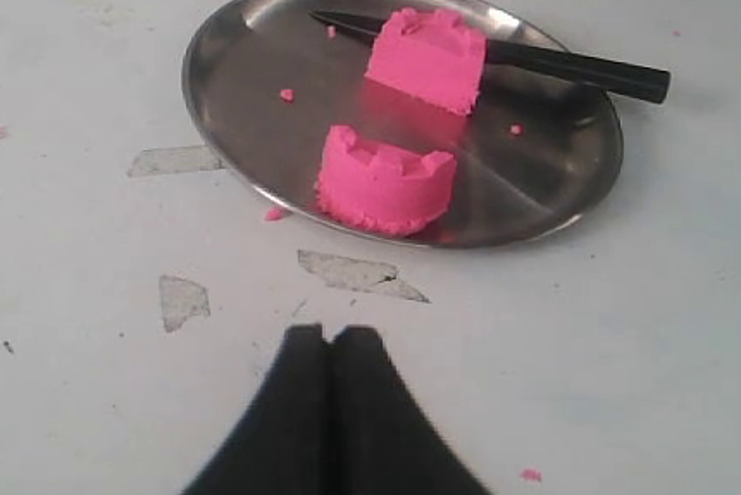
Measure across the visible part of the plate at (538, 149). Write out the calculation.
Physical size ≈ 25.4 cm
Opposite edges: (183, 78), (621, 144)
Size in the image = √((621 - 183)² + (144 - 78)²) = 443 px
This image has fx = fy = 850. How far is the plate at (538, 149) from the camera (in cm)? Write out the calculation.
Depth = focal length · physical size / size in the image = 850 · 25.4 / 443 = 48.7 cm
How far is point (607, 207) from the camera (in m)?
0.469
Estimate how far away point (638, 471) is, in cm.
34.5
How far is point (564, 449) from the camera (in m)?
0.348
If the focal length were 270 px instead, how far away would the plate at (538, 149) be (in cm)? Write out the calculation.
Depth = focal length · physical size / size in the image = 270 · 25.4 / 443 = 15.5 cm
